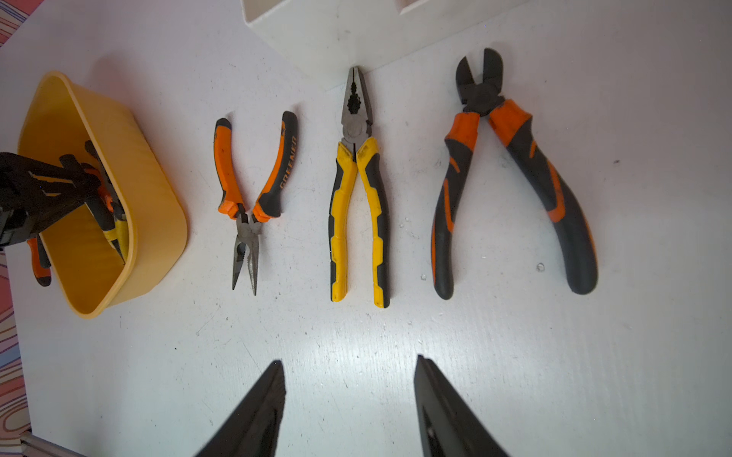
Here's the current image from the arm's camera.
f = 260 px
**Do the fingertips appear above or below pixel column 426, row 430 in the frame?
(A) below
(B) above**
B

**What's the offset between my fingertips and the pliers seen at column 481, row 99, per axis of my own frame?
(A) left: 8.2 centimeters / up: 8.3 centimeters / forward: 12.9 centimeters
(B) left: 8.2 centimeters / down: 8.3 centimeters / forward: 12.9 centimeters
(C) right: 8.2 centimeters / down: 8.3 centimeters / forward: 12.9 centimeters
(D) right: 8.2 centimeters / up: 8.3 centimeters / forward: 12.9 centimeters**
D

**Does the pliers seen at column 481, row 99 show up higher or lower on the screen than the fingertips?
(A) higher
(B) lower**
A

